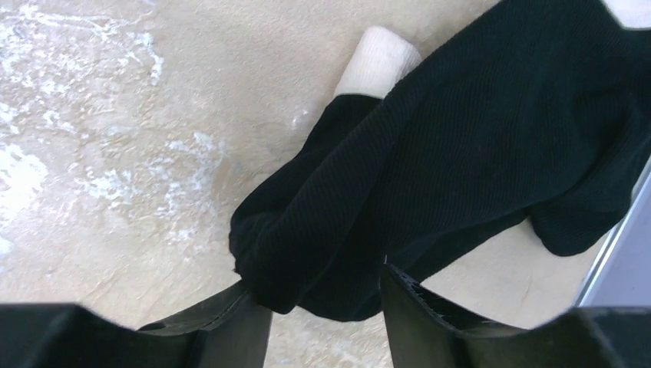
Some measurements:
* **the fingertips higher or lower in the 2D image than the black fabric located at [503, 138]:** Lower
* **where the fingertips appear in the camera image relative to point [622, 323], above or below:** Above
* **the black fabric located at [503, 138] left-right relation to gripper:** Right
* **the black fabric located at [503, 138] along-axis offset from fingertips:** 41 millimetres
